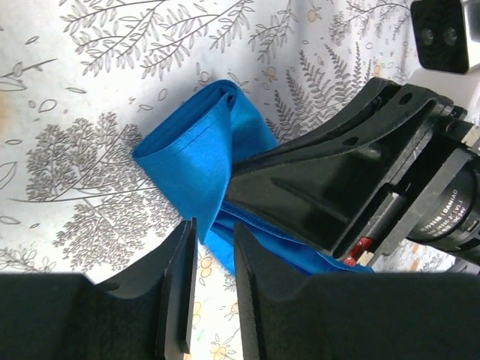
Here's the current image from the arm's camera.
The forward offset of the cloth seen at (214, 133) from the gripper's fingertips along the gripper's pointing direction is 2 in.
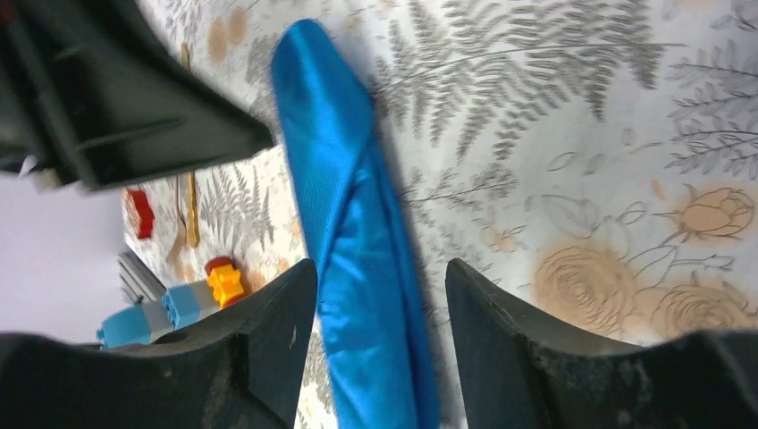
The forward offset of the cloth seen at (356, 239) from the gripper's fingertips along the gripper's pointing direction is 2 in.
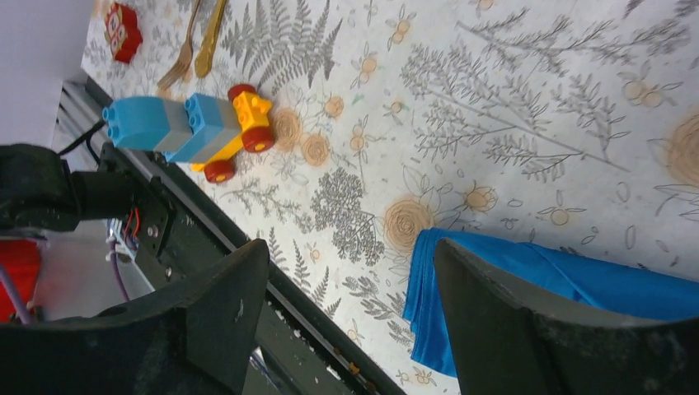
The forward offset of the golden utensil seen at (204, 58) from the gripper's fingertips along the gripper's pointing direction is 11 in.
